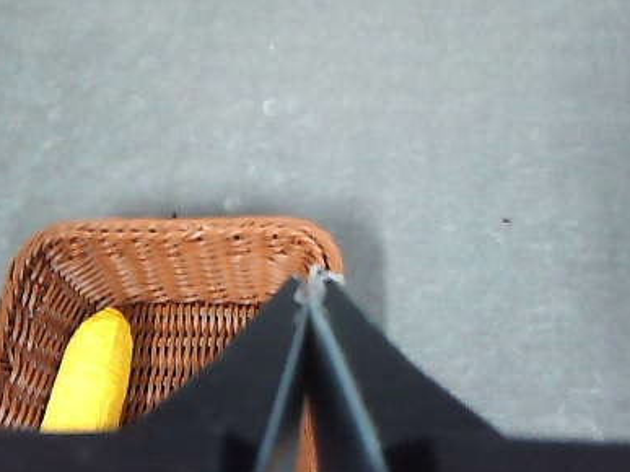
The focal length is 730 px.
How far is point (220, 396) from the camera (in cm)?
8.6
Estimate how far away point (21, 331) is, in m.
0.415
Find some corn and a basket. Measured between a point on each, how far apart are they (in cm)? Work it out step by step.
Corn: pixel (93, 375), depth ≈ 40.0 cm
Basket: pixel (173, 253), depth ≈ 43.5 cm
Difference in the image plane ≈ 7.1 cm
Depth difference = 43.5 - 40.0 = 3.5 cm
Straight-line distance = sqrt(difference in the image plane^2 + depth difference^2) = sqrt(7.1^2 + 3.5^2) = 7.9 cm
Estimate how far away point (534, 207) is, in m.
0.479
